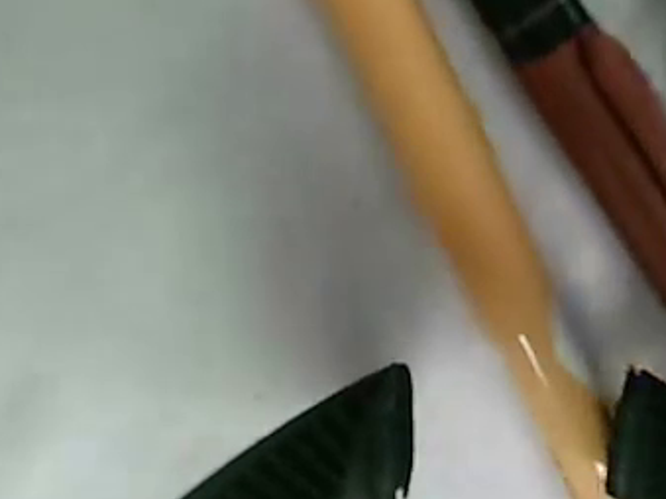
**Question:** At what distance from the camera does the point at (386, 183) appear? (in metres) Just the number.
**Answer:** 0.120

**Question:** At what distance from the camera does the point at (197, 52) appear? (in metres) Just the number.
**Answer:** 0.112

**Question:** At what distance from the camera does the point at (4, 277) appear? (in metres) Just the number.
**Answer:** 0.123

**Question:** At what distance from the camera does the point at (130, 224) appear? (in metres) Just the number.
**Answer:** 0.121

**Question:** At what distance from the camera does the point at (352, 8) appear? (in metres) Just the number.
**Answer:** 0.107

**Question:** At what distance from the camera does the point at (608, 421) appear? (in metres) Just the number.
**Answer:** 0.131

